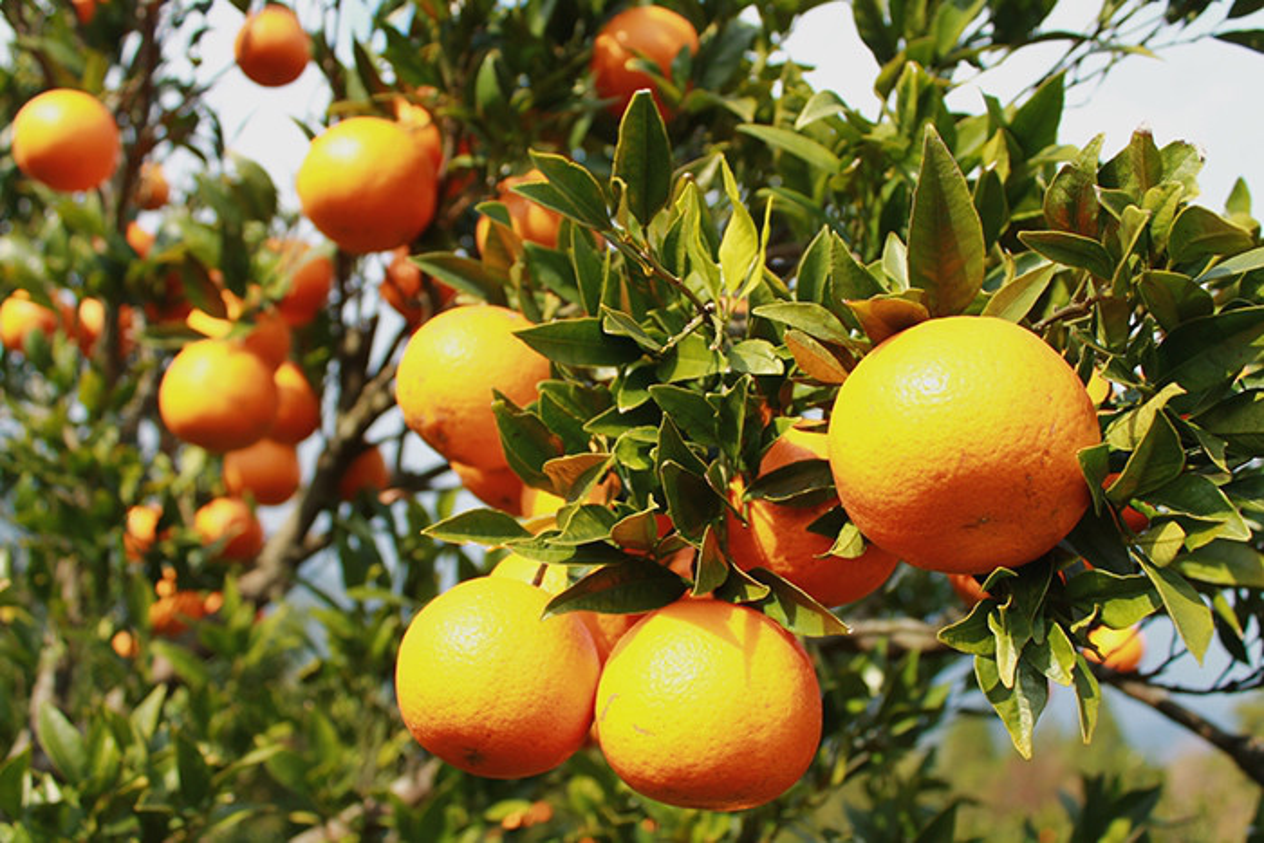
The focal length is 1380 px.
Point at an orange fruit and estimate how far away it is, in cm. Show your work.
Location: (963, 446)
Opposite edges: (829, 435), (1096, 443)
Apparent span = √((1096 − 829)² + (443 − 435)²) = 267 px
True span ≈ 7.8 cm
Depth = focal length × true span ÷ apparent span = 1380 × 7.8 ÷ 267 = 40.3 cm
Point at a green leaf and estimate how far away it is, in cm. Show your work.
Location: (945, 233)
Opposite edges: (930, 125), (952, 314)
Apparent span = √((952 − 930)² + (314 − 125)²) = 190 px
True span ≈ 5.9 cm
Depth = focal length × true span ÷ apparent span = 1380 × 5.9 ÷ 190 = 42.9 cm
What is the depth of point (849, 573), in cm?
48.5
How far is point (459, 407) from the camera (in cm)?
54.2
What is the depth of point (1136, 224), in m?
0.411
